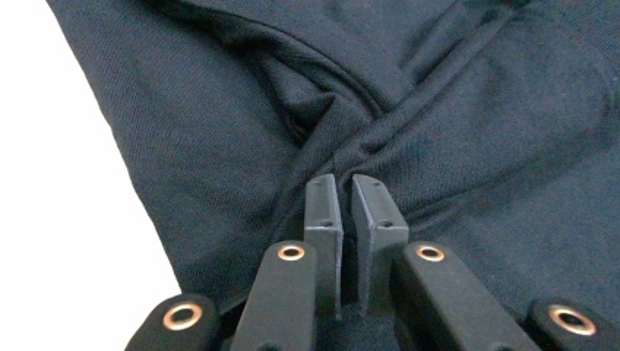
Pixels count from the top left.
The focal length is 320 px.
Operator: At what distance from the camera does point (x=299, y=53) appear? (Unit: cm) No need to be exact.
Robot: Somewhere near 11 centimetres.
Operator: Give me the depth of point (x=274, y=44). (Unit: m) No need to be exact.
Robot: The camera is 0.12 metres from point (x=274, y=44).
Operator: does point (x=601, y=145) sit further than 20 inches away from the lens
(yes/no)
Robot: No
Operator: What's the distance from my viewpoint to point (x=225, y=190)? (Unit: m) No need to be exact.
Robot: Roughly 0.10 metres.
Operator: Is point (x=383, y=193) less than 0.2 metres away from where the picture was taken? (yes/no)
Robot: Yes
